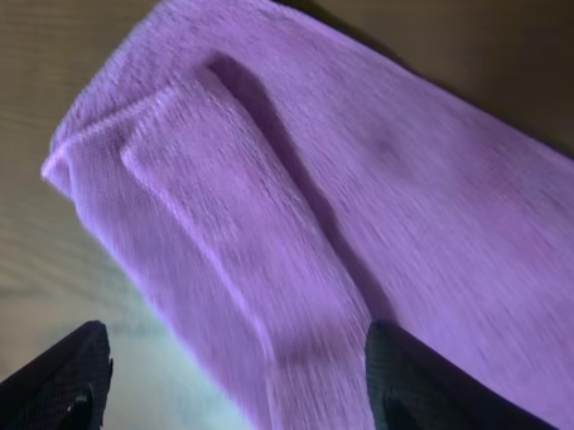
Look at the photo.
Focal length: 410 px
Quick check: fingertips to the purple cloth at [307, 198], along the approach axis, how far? around 8.3 centimeters
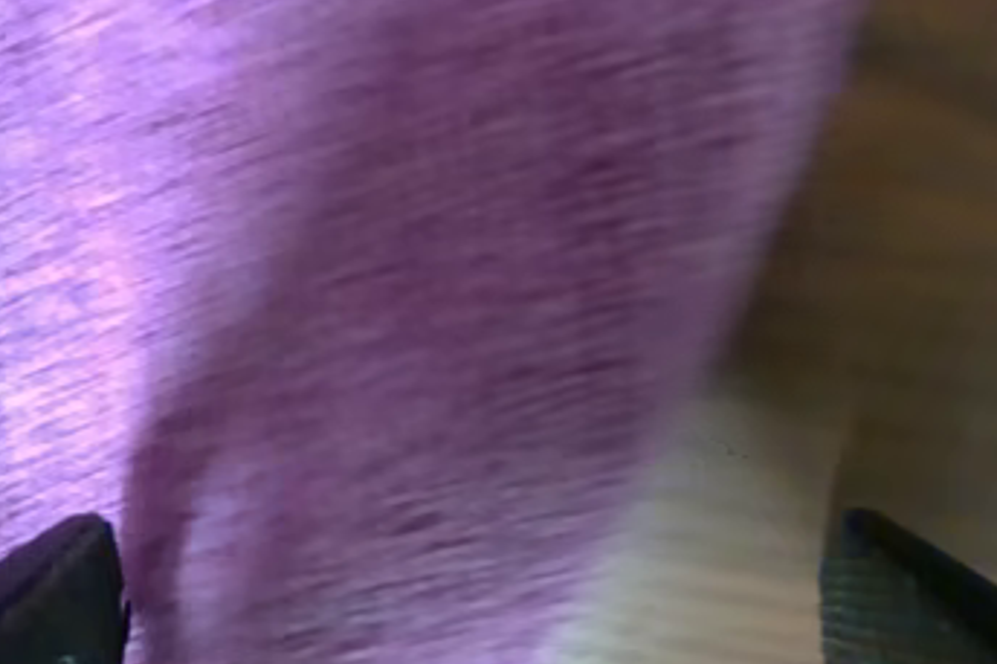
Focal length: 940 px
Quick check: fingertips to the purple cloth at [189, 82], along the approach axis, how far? around 1.9 centimeters
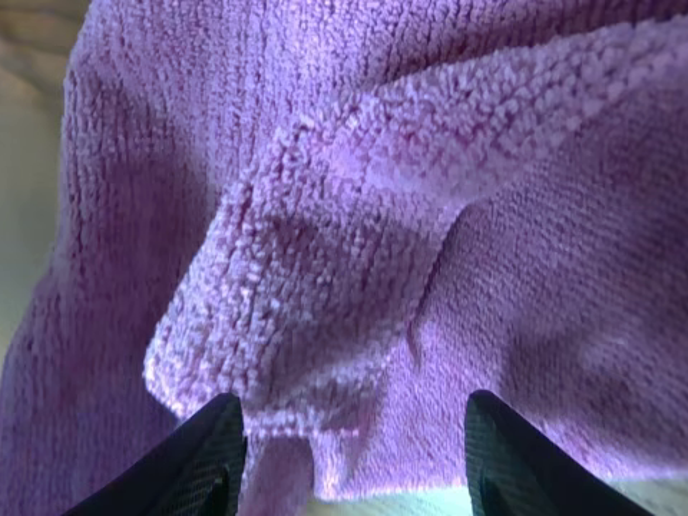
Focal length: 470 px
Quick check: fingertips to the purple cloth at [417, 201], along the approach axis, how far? around 2.8 centimeters
